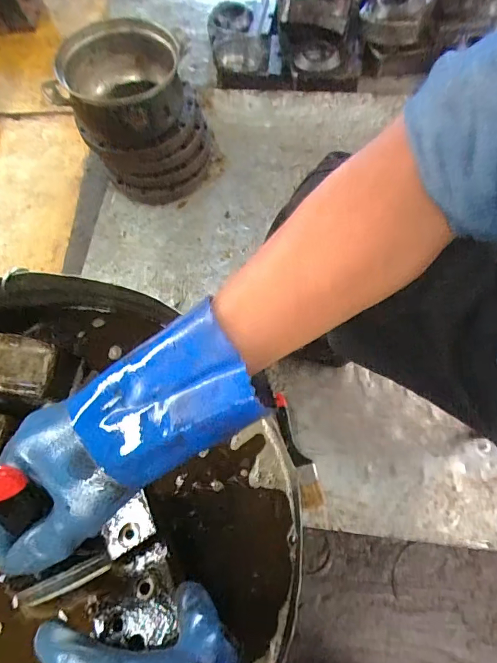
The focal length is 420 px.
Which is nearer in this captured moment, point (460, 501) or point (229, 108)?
point (460, 501)

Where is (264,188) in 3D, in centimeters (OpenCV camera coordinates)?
(4.3, -38.0, 112.3)

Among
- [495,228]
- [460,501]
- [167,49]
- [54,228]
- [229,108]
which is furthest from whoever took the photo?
[229,108]

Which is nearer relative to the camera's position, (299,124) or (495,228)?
(495,228)

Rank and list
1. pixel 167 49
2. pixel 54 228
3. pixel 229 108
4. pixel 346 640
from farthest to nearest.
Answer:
pixel 229 108 → pixel 54 228 → pixel 167 49 → pixel 346 640

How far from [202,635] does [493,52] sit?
1.334 feet

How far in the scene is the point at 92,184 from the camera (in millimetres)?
1074

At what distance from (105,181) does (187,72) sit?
57.6 centimetres

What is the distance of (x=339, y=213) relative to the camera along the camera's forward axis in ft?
0.854

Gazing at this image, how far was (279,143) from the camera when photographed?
1160 mm

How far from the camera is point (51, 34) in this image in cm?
151.1

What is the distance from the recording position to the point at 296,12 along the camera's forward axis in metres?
1.291

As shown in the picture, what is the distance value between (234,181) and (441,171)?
36.35 inches

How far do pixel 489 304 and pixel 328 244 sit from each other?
0.563 feet

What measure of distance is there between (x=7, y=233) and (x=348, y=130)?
3.208ft

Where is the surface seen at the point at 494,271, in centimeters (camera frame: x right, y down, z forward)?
(19.3, -4.7, 32.9)

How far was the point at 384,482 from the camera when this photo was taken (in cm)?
75.9

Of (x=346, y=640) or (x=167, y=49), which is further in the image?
(x=167, y=49)

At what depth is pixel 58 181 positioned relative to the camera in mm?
1147

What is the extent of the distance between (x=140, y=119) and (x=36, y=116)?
28.25 inches

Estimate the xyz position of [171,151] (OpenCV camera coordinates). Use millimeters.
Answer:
(-182, -428, 1000)

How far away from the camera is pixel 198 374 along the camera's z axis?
251mm

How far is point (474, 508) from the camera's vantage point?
0.732 m
